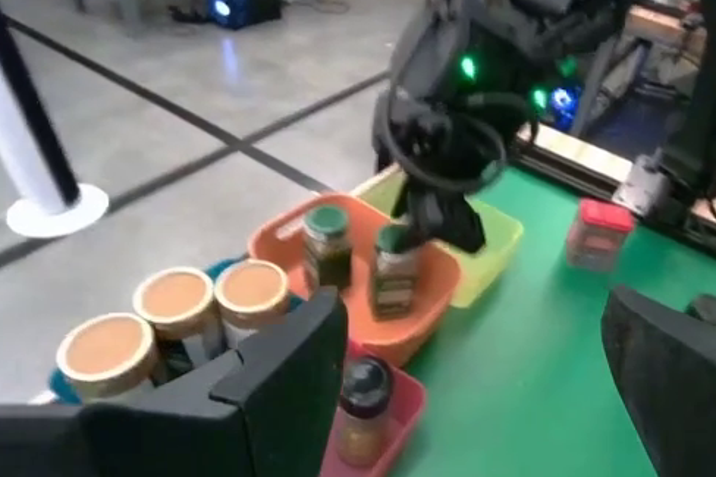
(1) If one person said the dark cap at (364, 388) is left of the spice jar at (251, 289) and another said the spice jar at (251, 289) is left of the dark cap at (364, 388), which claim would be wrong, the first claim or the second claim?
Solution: the first claim
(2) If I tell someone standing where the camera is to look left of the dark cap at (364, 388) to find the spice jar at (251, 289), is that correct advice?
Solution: yes
